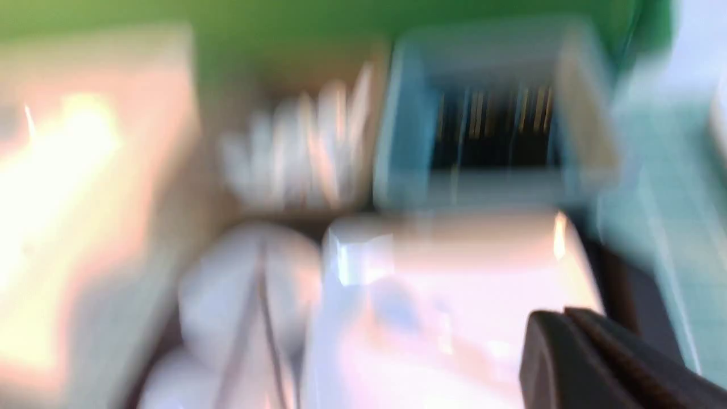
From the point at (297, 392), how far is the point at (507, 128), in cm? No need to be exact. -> 41 cm
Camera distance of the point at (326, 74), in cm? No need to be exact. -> 70 cm
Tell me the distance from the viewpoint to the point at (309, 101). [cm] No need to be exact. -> 73 cm
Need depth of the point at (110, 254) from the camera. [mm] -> 562 mm
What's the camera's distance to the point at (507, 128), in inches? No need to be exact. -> 26 in
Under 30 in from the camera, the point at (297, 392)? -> yep
